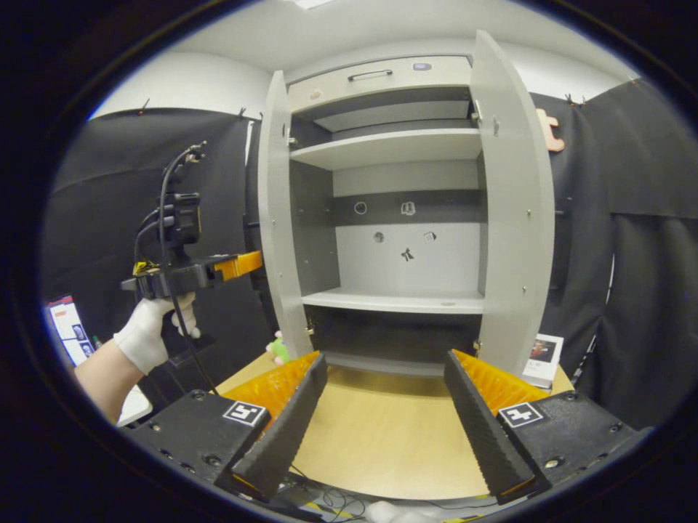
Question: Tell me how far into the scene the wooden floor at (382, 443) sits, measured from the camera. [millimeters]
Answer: Roughly 461 mm.

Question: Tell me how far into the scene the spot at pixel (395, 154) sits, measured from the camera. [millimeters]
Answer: Roughly 571 mm.

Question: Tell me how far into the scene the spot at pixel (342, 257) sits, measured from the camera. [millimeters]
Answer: Roughly 886 mm.

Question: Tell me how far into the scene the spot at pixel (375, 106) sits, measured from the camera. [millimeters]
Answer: Roughly 534 mm.

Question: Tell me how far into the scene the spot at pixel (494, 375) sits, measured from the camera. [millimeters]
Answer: Roughly 93 mm.

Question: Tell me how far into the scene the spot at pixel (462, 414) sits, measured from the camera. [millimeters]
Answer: Roughly 88 mm.

